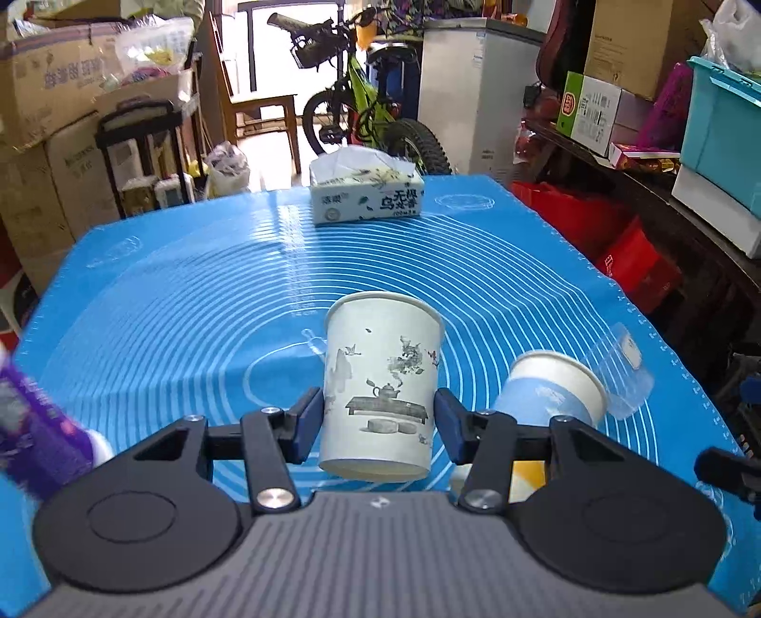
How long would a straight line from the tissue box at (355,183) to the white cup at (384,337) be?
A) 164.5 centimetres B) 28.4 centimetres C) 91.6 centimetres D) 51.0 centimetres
B)
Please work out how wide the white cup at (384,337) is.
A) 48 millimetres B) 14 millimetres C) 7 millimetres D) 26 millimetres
A)
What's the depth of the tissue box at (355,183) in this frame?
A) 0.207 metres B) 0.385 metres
B)
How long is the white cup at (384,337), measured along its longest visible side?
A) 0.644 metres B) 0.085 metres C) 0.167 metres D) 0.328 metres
B)
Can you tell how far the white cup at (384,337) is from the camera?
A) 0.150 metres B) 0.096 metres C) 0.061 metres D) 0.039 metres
A)
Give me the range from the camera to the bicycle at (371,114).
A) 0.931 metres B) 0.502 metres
A)
